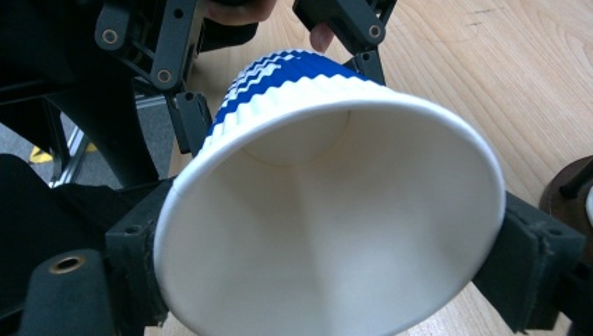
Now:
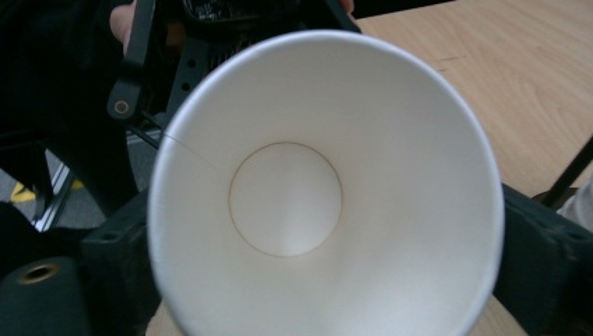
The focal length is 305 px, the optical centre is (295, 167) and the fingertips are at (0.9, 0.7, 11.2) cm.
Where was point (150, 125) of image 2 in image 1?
[145, 59]
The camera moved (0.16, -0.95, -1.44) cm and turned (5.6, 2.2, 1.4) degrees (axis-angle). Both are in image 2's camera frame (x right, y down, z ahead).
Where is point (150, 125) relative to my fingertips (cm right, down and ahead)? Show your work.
Same point in image 1: (145, 59)
Lens distortion: small
Without the rotation = (145, 59) rotated by (-5.6, -2.2, -1.4) degrees = (133, 94)
Disparity in y = 94 - 125 = -31 px
Pixels from centre = 94 - 167 = -73 px
Depth = (focal length * move down - pixels from centre * move ahead) / disparity = (305 * (-0.95) - (-73) * (-1.44)) / (-31) = (-289.75 - 105.12) / (-31) = -394.87 / (-31) = 12.7 cm
Right of the camera = (x - centre x) * depth / focal length = (150 - 295) * 12.7 / 305 = -6.0 cm
Down from the camera = (y - centre y) * depth / focal length = (125 - 167) * 12.7 / 305 = -1.7 cm
From the fingertips = (right, down, depth) - fingertips = (-6.0, -1.7, 12.7) - (0.9, 0.7, 11.2) = (-6.9, -2.4, 1.5) cm
Would closing now pinch that exact spot? no
